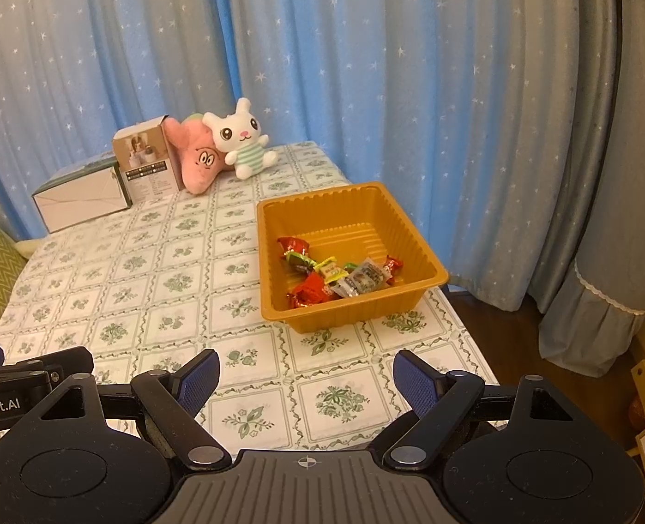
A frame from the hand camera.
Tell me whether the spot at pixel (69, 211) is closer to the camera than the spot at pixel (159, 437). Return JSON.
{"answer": false}

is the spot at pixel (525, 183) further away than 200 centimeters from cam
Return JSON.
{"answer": false}

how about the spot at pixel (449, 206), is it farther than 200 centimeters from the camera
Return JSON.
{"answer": false}

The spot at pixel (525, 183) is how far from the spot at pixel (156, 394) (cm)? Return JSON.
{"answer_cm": 124.5}

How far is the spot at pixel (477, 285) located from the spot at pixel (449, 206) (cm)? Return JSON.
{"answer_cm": 40.8}

